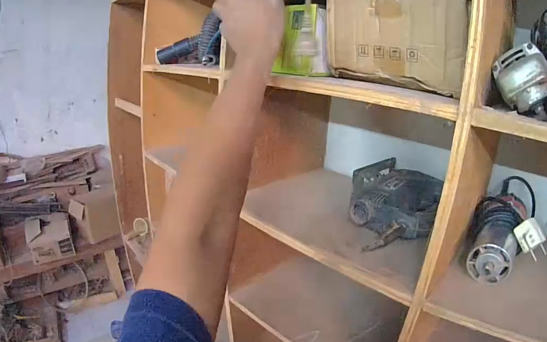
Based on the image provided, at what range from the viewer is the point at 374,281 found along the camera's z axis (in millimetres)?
400

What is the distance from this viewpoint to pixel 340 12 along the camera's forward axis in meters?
0.425

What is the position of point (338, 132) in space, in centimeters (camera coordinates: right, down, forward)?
(15.0, -8.8, 74.4)

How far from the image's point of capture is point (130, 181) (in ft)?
3.942

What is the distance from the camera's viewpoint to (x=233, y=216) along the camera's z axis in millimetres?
304

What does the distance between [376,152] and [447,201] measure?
1.278 feet

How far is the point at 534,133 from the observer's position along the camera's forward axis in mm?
224

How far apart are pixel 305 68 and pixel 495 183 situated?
1.324 feet

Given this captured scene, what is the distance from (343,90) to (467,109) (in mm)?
144

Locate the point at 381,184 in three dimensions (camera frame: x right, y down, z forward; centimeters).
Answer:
(17.5, 2.4, 51.7)

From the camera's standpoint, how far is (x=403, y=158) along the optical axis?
0.640 metres

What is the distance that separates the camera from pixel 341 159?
0.741 metres

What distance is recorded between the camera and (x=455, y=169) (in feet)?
0.956

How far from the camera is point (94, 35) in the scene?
2060 mm

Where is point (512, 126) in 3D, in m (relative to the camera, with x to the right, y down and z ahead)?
(0.215, -0.038, 0.237)

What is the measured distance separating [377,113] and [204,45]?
0.412 metres
